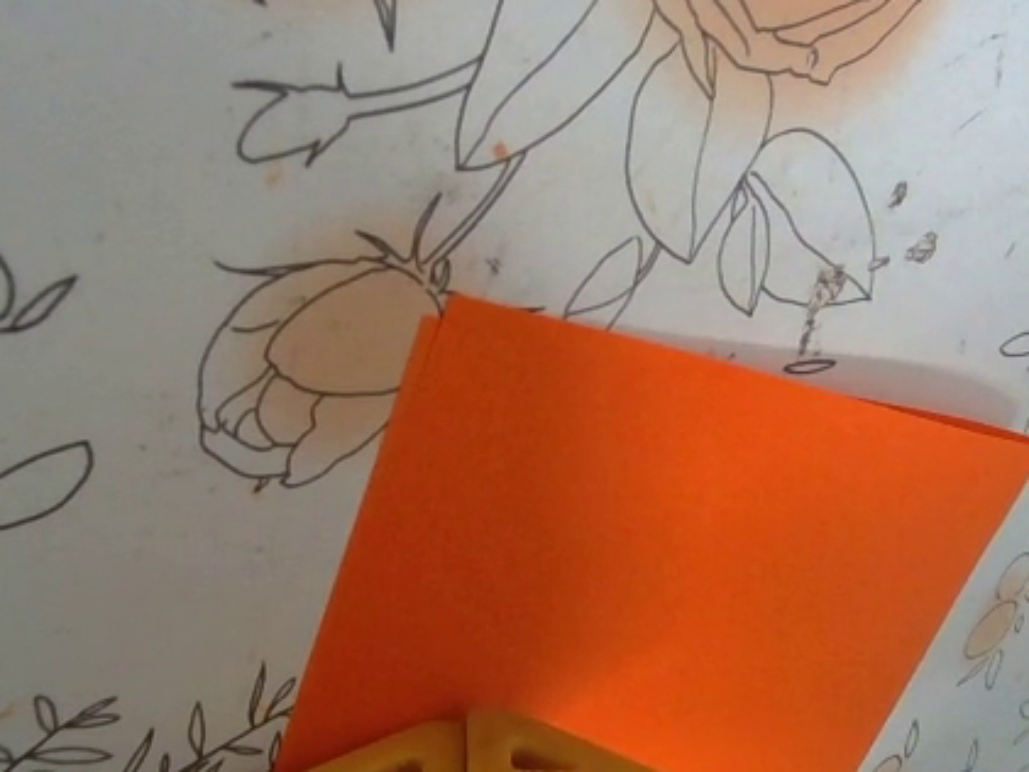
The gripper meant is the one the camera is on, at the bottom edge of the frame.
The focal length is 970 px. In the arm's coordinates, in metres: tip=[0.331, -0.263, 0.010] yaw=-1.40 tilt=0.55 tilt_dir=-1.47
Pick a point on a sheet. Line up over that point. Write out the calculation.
Sheet: at (653, 553)
Spot straight below the gripper: (458, 754)
Gap right in the image ≈ 0.022 m
Gap up in the image ≈ 0.016 m
Image right, in the arm's axes = (cos(yaw), sin(yaw)) = (cos(-1.40), sin(-1.40)) = (0.170, -0.985)
Image up, in the arm's axes = (-sin(yaw), cos(yaw)) = (0.985, 0.170)
Move = gap right · image right + gap up · image up = 0.022 · (0.170, -0.985) + 0.016 · (0.985, 0.170) = (0.019, -0.019) m
Goal = tip + move = (0.331, -0.263) + (0.019, -0.019) = (0.350, -0.282) m
Length of the move = √(0.019² + (-0.019)²) = 0.027 m
Lined up to begin with (within 0.02 m)? 0.027 ≥ 0.02, so no
